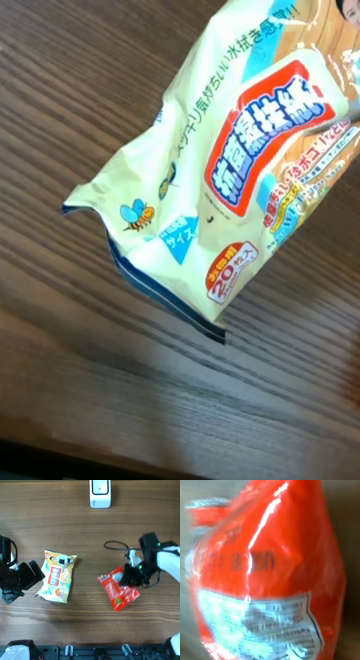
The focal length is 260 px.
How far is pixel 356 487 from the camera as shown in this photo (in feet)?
0.292

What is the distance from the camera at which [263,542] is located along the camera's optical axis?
0.243 ft

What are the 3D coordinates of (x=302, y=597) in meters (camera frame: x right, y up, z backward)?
(0.009, -0.008, -0.073)

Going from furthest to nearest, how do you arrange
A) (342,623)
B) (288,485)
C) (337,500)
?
1. (342,623)
2. (337,500)
3. (288,485)

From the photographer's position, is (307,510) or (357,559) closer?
(307,510)

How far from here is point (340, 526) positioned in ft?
0.326

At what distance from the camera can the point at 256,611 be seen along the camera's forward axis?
0.249ft

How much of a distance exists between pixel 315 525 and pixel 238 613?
3.4cm

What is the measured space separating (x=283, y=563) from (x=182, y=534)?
0.386 feet

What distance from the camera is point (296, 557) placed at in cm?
7.0

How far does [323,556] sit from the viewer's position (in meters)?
0.075

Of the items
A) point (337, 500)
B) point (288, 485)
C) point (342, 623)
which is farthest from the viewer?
point (342, 623)

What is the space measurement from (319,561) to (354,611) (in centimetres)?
5.1

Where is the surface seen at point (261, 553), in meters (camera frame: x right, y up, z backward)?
(-0.002, 0.005, -0.075)

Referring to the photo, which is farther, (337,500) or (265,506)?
(337,500)

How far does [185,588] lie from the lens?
20.8cm

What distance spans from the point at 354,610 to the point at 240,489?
0.075 metres

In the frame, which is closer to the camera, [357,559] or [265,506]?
[265,506]

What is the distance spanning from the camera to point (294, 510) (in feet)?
0.227

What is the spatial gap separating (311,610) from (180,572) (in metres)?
0.148

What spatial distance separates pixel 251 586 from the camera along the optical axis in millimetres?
76

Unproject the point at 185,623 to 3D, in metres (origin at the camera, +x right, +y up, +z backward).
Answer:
(-0.078, -0.051, -0.246)
